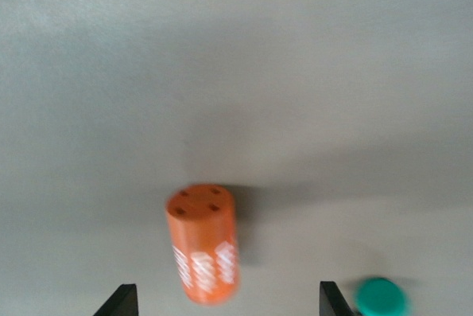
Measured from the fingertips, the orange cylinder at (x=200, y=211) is 5.8 centimetres away.
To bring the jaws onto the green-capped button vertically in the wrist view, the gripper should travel 4.4 centimetres down.
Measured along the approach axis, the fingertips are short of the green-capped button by 7.2 centimetres.
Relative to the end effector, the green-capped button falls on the right.
